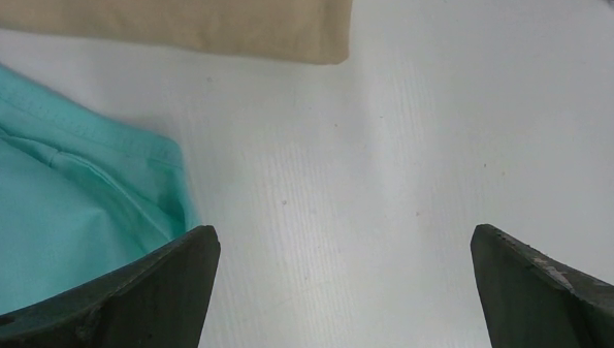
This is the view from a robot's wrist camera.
Tell me the distance from the viewpoint to pixel (304, 182).
1: 28.7 centimetres
2: 56.7 centimetres
-> 1
please estimate depth for pixel (365, 84)
1: 57.0 centimetres
2: 110.2 centimetres
3: 29.5 centimetres
-> 3
Which is nearest the camera out of pixel (93, 341) and pixel (507, 338)?
1: pixel (507, 338)
2: pixel (93, 341)
-> 2
depth from camera for pixel (225, 114)
1: 26.6 centimetres
2: 13.2 centimetres
3: 6.5 centimetres
4: 53.7 centimetres
-> 1
Please tell me the depth of pixel (595, 261) as seen from the camera.
1: 39.3 centimetres
2: 21.8 centimetres
-> 1
